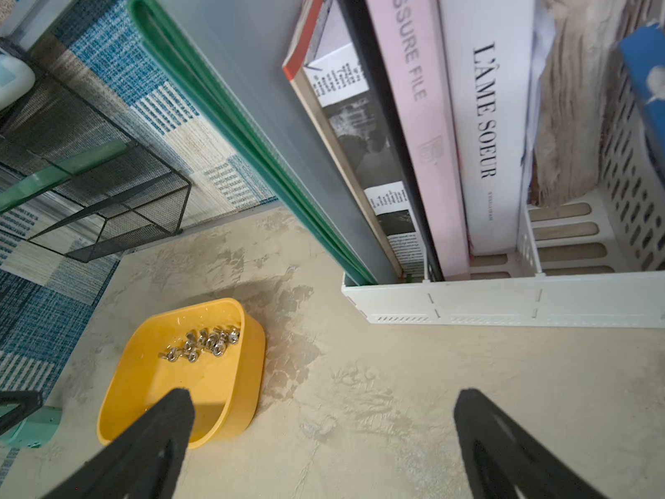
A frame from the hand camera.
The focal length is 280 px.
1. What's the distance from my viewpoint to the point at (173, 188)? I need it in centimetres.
59.9 cm
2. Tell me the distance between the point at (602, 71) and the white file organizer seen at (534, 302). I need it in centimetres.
16.8 cm
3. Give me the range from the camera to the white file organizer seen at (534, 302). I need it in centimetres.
23.8 cm
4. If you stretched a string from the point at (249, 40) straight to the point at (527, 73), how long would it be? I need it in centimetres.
16.0 cm
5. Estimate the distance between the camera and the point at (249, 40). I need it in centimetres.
14.4 cm
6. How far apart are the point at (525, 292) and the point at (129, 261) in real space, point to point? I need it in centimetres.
86.7 cm
